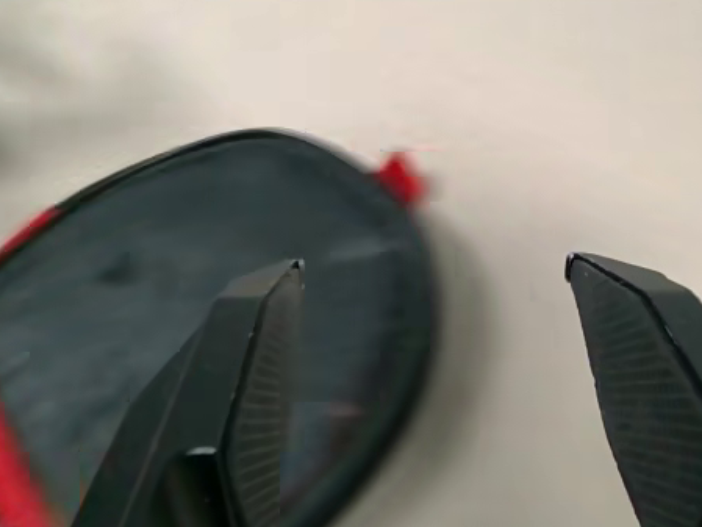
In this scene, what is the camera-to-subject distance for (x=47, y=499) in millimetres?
205

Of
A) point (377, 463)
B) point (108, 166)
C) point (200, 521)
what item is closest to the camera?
point (200, 521)

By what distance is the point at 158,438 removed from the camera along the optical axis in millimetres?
65

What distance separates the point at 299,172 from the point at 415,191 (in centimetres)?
4.9

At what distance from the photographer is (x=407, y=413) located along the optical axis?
197 mm

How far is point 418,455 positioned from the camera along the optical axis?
19.8 cm

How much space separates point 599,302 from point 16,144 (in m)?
0.327

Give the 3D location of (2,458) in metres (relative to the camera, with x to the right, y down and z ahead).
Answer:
(-0.118, 0.066, 0.215)

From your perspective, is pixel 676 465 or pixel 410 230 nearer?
pixel 676 465

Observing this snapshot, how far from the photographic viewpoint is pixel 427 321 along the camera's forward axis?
20.8cm

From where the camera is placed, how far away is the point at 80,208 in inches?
10.51

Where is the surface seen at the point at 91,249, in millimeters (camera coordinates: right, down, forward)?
(-106, -6, 255)

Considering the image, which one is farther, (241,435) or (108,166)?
(108,166)

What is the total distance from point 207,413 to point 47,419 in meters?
0.182

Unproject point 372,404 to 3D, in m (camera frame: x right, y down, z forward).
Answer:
(0.007, 0.043, 0.192)

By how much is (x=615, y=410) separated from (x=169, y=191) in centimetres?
21.5

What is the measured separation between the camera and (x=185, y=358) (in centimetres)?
7.3

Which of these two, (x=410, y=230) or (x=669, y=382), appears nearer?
(x=669, y=382)

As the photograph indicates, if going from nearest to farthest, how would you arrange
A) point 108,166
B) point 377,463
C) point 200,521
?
point 200,521
point 377,463
point 108,166

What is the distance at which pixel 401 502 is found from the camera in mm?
190

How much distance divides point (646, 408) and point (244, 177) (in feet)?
0.674

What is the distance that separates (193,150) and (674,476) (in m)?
0.242

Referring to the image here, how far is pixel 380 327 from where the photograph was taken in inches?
8.14
